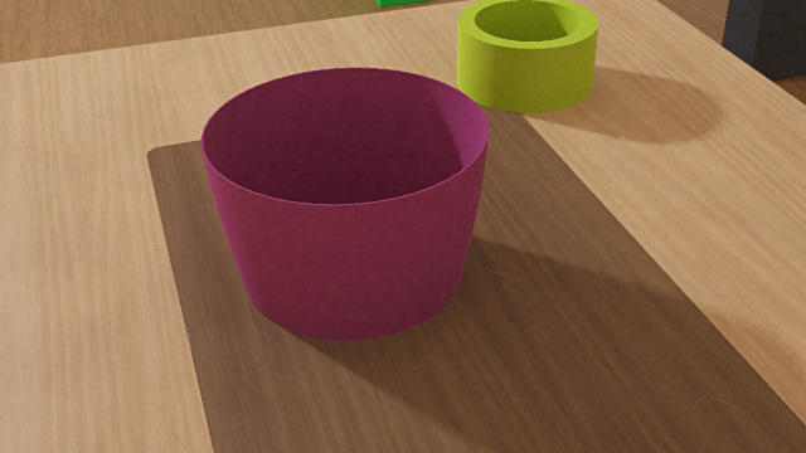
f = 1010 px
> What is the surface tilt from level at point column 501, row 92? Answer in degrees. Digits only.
90
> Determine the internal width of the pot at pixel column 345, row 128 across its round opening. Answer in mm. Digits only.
141
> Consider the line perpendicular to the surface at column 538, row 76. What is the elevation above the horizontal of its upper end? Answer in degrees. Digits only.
0
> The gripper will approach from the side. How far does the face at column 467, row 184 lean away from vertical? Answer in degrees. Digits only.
4
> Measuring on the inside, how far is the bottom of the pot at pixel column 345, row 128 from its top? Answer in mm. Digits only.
85
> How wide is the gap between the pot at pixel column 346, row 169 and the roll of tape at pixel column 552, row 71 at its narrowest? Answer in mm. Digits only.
141
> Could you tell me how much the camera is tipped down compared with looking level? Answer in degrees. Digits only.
34
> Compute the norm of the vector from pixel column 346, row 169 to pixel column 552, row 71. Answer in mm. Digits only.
180
